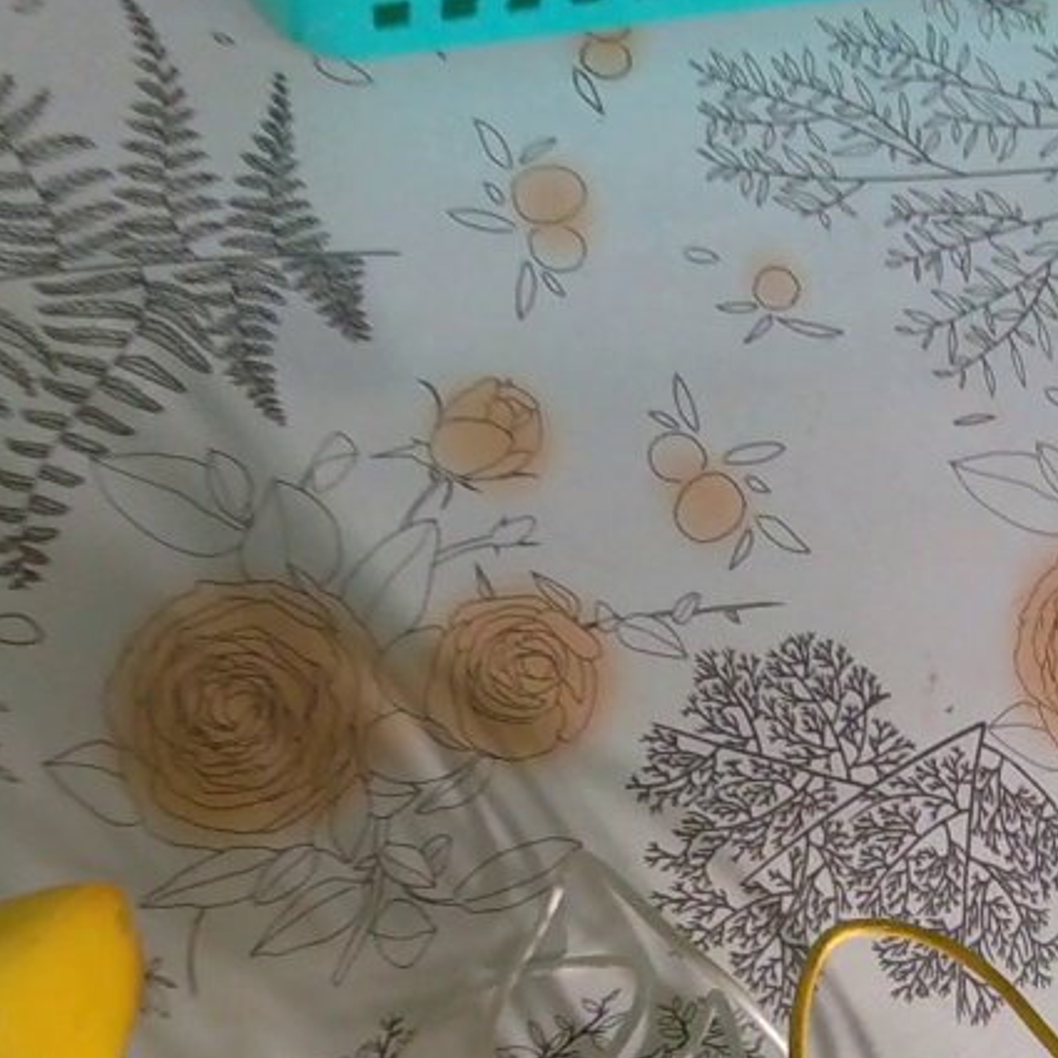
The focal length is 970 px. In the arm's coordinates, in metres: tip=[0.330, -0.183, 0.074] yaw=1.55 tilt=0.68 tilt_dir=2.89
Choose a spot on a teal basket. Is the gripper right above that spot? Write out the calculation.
Teal basket: at (352, 16)
Where the gripper would land: (550, 872)
Gap right in the picture ~ -0.032 m
Gap up in the picture ~ 0.126 m
Picture right, in the arm's axes = (cos(yaw), sin(yaw)) = (cos(1.55), sin(1.55)) = (0.021, 1.000)
Picture up, in the arm's axes = (-sin(yaw), cos(yaw)) = (-1.000, 0.021)
Move = gap right * picture right + gap up * picture up = -0.032 * (0.021, 1.000) + 0.126 * (-1.000, 0.021) = (-0.127, -0.029) m
Goal = tip + move = (0.330, -0.183) + (-0.127, -0.029) = (0.203, -0.212) m
Distance to move = sqrt((-0.127)**2 + (-0.029)**2) = 0.130 m
Lined up (within 0.02 m)? 0.130 >= 0.02, so no
